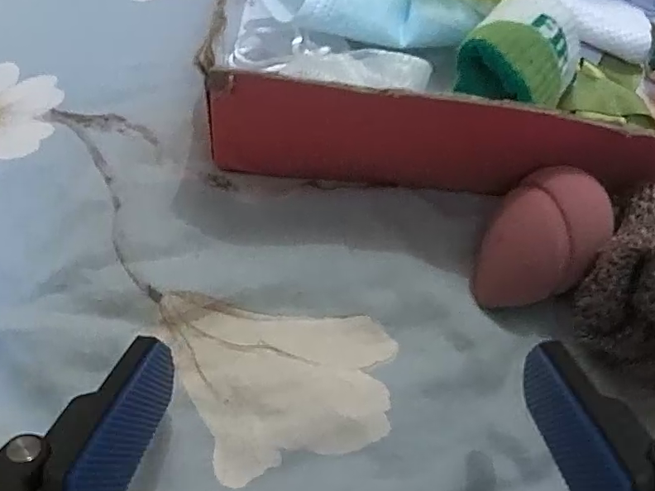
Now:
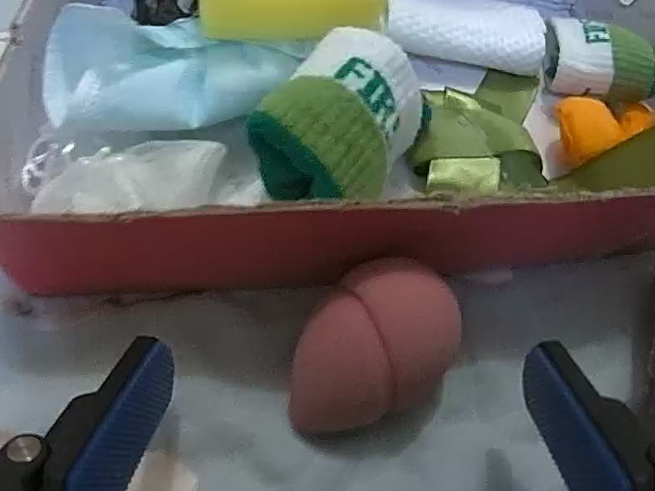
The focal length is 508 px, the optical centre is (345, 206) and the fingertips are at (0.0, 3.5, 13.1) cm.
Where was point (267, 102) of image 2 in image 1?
[481, 33]
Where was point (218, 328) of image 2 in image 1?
[415, 215]
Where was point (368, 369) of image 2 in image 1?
[556, 246]
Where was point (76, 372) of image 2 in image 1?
[279, 242]
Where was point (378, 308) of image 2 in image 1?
[563, 199]
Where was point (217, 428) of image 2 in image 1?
[418, 297]
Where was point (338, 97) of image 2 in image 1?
[537, 39]
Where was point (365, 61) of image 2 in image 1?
[552, 18]
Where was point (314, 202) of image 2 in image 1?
[538, 108]
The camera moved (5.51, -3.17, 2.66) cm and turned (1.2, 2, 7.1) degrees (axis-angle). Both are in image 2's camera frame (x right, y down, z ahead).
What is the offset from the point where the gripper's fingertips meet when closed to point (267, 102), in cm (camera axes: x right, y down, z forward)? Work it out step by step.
In image 1: (481, 33)
Lens distortion: significant, but it mostly cancels in the depth
With the camera's turn undone = (481, 33) rotated by (-1.2, -2, -7.1) degrees = (440, 32)
Disparity in x = 440 - 267 = 173 px
Pixels from centre = 440 - 345 = 95 px
Depth = (focal length * move right - pixels from centre * move ahead) / disparity = (508 * 5.51 - 95 * 2.66) / 173 = (2799.08 - 252.7) / 173 = 2546.38 / 173 = 14.7 cm
Right of the camera = (x - centre x) * depth / focal length = (267 - 345) * 14.7 / 508 = -2.3 cm
Down from the camera = (y - centre y) * depth / focal length = (102 - 206) * 14.7 / 508 = -3.0 cm
From the fingertips = (right, down, depth) - fingertips = (-2.3, -3.0, 14.7) - (0.0, 3.5, 13.1) = (-2.3, -6.5, 1.6) cm
Would closing now pinch that exact spot? no
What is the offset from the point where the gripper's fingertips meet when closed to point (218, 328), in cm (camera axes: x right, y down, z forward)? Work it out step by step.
In image 1: (415, 215)
Lens distortion: small
With the camera's turn undone = (415, 215) rotated by (-1.2, -2, -7.1) degrees = (398, 218)
Disparity in x = 398 - 218 = 180 px
Pixels from centre = 398 - 345 = 53 px
Depth = (focal length * move right - pixels from centre * move ahead) / disparity = (508 * 5.51 - 53 * 2.66) / 180 = (2799.08 - 140.98) / 180 = 2658.1 / 180 = 14.8 cm
Right of the camera ~ -3.8 cm
Down from the camera ~ 3.7 cm
From the fingertips = (right, down, depth) - fingertips = (-3.8, 3.7, 14.8) - (0.0, 3.5, 13.1) = (-3.8, 0.2, 1.7) cm
Would closing now pinch that exact spot? no
